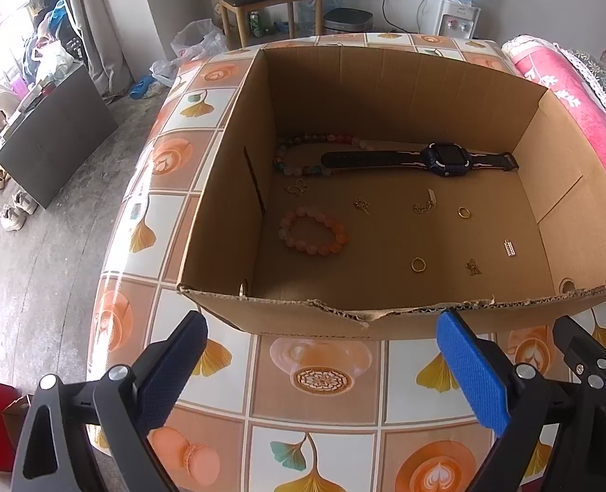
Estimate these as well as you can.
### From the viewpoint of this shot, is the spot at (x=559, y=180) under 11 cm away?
no

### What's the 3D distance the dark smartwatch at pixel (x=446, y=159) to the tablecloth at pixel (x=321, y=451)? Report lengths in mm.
296 mm

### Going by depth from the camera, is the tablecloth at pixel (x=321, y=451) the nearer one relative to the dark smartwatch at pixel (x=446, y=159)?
yes

